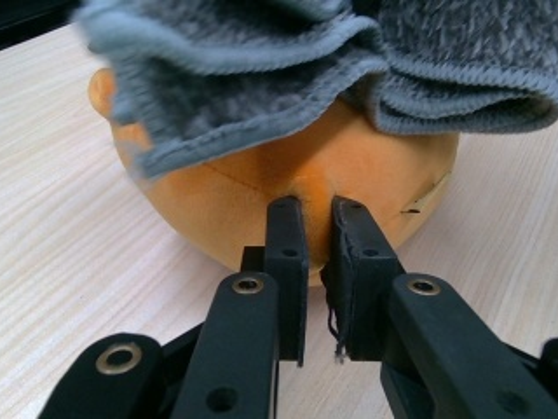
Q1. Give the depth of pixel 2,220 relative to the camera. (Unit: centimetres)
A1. Around 21 cm.

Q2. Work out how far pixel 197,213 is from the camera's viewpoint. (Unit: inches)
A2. 5 in.

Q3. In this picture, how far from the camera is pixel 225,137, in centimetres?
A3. About 9 cm from the camera.

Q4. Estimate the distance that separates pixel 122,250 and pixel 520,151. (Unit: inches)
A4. Close to 9 in.

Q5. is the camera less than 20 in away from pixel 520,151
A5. yep

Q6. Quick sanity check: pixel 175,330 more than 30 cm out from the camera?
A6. nope

